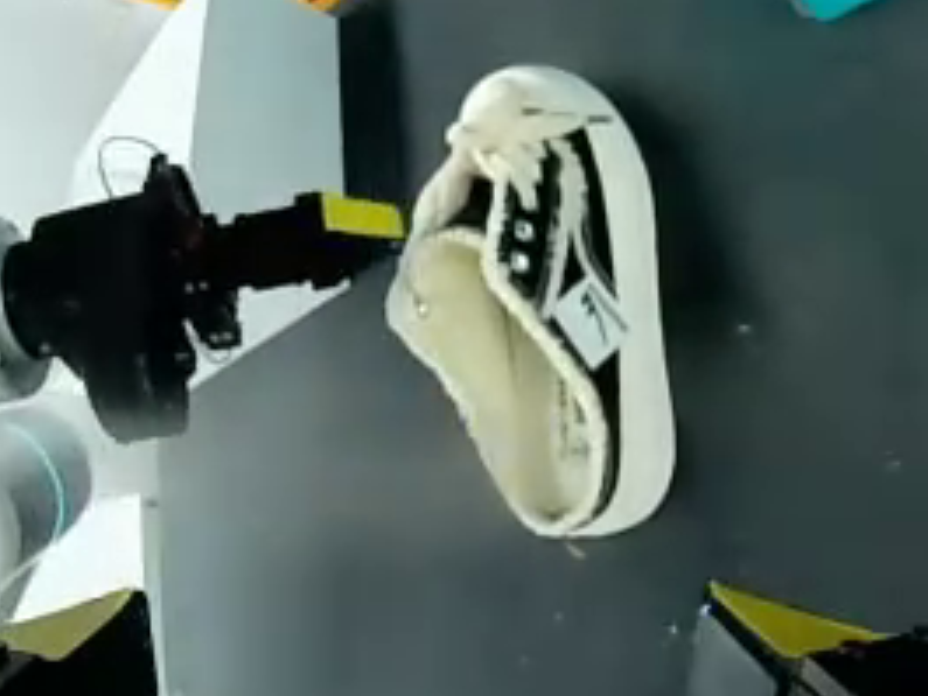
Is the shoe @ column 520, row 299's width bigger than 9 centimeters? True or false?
True.
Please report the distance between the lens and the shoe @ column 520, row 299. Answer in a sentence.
Its depth is about 31.2 centimeters.
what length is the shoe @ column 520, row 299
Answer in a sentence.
I'd say 22.7 centimeters.
